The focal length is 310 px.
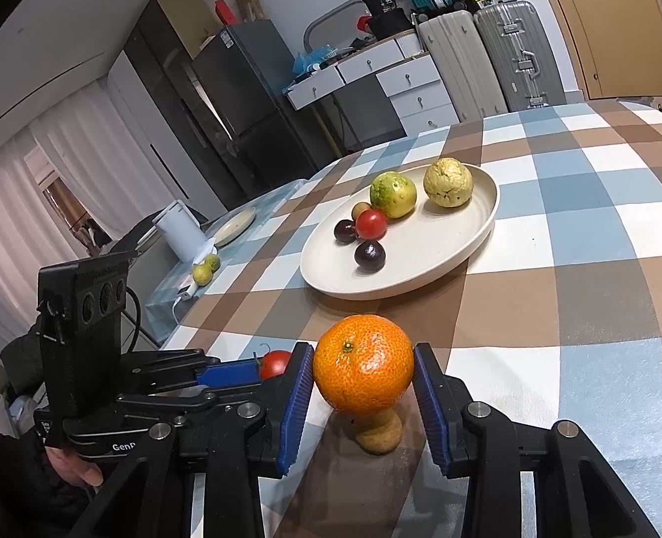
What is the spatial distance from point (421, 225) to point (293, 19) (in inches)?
103.99

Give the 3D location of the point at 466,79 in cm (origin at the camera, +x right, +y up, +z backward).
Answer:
(73.4, 108.3, -135.9)

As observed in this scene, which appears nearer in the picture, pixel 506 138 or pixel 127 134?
pixel 506 138

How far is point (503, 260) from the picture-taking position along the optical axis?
199 mm

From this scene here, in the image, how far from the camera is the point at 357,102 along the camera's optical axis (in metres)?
2.219

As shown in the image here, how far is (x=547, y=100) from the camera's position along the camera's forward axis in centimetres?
117.7

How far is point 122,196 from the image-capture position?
2932 mm

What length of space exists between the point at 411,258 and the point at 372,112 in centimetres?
234.5

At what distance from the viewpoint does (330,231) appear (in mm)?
347

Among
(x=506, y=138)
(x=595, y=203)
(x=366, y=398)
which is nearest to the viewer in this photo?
(x=366, y=398)

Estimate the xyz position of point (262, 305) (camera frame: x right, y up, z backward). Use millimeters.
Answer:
(-78, -40, -338)

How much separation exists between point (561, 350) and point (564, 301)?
1.41 inches

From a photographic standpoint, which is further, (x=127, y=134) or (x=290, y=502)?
(x=127, y=134)

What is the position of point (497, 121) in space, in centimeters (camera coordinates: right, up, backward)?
(27.2, 25.2, -41.4)

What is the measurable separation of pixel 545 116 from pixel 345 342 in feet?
1.596

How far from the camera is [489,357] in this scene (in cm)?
15.2

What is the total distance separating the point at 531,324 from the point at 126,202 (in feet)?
12.814

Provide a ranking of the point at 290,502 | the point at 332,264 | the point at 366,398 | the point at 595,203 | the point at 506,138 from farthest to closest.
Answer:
the point at 506,138 > the point at 332,264 > the point at 595,203 > the point at 290,502 > the point at 366,398

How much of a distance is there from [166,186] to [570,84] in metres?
4.285

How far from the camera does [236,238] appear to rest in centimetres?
97.5

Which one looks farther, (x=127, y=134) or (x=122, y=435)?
(x=127, y=134)

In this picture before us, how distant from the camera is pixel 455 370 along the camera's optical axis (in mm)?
159

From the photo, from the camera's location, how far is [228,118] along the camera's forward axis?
90.72 inches
